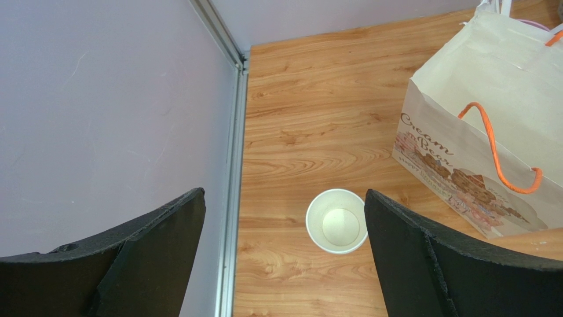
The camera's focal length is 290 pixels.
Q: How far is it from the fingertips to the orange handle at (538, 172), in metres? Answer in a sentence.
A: The distance from the fingertips to the orange handle at (538, 172) is 0.230 metres.
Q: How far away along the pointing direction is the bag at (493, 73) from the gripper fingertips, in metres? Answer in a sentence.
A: Depth-wise, along the approach, the bag at (493, 73) lies in front of the fingers by 0.239 metres.
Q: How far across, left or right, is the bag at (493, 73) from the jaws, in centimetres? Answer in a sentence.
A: In the left-right direction, the bag at (493, 73) is displaced from the claw by 26.5 centimetres right.
